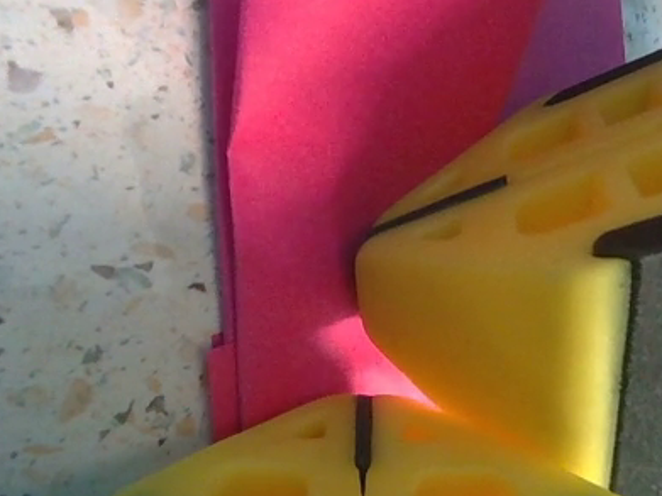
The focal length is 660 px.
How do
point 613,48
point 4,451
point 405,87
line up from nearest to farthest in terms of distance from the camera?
point 4,451 < point 405,87 < point 613,48

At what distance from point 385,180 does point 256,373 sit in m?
0.031

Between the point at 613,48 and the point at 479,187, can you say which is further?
the point at 613,48

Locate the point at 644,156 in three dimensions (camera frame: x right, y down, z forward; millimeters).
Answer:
(35, -10, 71)

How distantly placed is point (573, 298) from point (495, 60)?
49 millimetres

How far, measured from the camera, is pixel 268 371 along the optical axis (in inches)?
3.35

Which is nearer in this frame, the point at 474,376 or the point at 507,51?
the point at 474,376

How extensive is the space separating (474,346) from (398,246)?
0.050 feet

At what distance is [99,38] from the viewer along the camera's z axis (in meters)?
0.066

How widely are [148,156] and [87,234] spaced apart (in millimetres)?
10

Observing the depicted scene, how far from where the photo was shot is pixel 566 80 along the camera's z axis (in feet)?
0.373

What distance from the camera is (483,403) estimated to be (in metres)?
0.077

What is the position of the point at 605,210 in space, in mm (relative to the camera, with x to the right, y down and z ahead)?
(28, -4, 65)

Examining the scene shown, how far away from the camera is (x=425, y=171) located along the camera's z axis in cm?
9.5

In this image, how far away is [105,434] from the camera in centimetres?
7.5

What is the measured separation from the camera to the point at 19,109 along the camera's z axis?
0.062 metres

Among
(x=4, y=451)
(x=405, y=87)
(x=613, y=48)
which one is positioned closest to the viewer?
(x=4, y=451)

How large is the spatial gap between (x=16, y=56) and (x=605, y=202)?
60mm

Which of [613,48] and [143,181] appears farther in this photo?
[613,48]

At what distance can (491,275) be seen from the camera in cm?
6.8

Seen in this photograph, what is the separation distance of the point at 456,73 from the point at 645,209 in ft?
0.130

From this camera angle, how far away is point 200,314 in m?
0.080

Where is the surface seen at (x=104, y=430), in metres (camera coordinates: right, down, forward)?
(-0.025, 0.020, 0.075)
